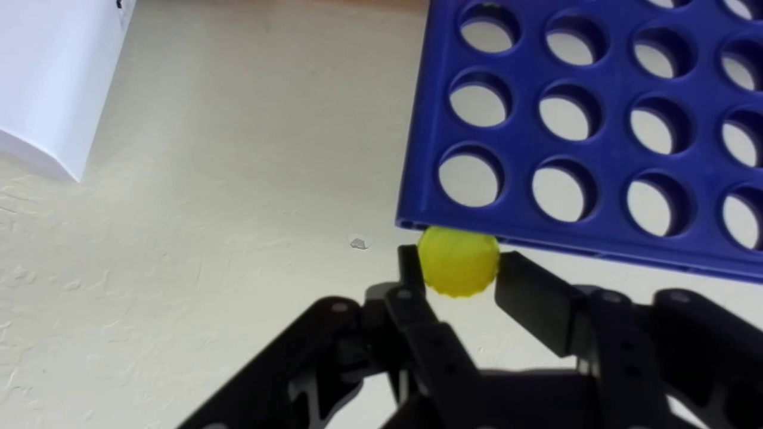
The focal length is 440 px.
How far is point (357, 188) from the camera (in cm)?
38.4
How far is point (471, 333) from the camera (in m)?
0.36
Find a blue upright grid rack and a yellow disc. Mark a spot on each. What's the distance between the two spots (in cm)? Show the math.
Blue upright grid rack: pixel (524, 142), depth ≈ 16.7 cm
Yellow disc: pixel (458, 255), depth ≈ 15.7 cm
Offset across the image ≈ 5.0 cm
Depth offset = 16.7 - 15.7 = 1.0 cm
Distance = √(offset across the image² + depth offset²) = √(5.0² + 1.0²) = 5.1 cm
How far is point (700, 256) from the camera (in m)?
0.16
